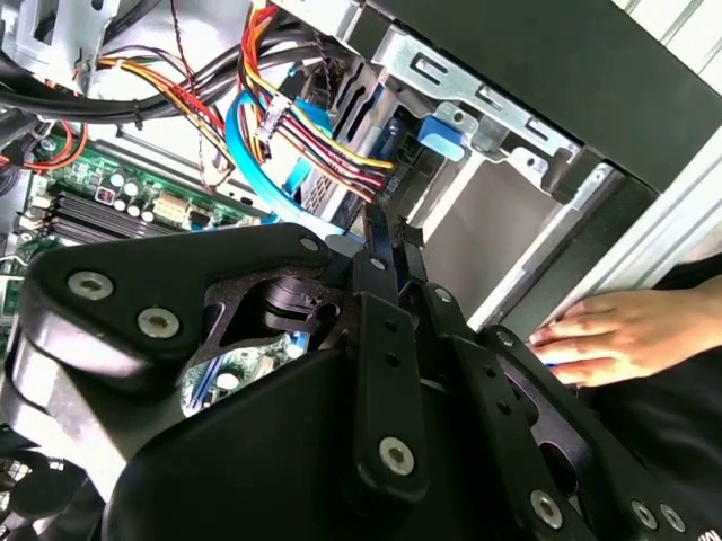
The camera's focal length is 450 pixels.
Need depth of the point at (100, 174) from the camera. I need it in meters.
Its depth is about 0.291m.
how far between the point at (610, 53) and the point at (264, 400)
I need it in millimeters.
Roughly 145mm in a straight line.
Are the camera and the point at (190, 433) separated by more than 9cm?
no
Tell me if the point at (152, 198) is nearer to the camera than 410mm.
yes
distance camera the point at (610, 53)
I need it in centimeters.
Close to 13.8cm.
